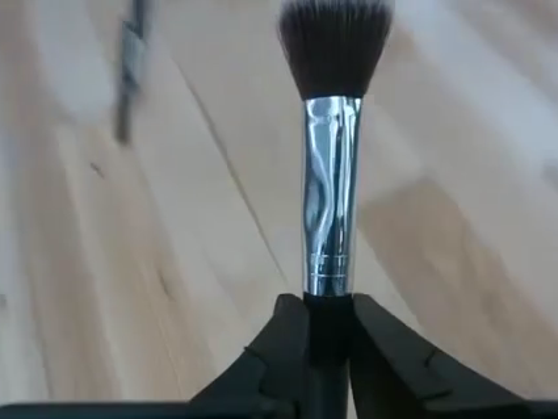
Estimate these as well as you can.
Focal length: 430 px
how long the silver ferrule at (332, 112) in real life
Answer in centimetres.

approximately 4.5 cm

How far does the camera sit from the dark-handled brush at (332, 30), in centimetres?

approximately 8.7 cm

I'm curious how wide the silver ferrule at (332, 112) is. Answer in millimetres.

approximately 12 mm

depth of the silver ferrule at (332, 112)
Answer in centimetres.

approximately 9.0 cm

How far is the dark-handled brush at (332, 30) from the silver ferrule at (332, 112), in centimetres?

approximately 1.6 cm

